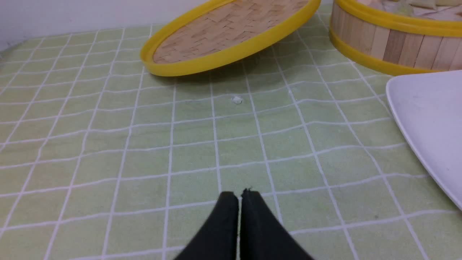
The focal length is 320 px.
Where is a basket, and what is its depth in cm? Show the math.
Position in the image: (398, 44)
Edge pixels: (389, 74), (401, 16)
Span in the image = √((401 - 389)² + (74 - 16)²) = 59 px
Physical span ≈ 7.0 cm
Depth = focal length × physical span / span in the image = 320 × 7.0 / 59 = 38.0 cm
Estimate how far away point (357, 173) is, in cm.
29.6
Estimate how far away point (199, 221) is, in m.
0.27
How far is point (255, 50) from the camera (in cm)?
35.5
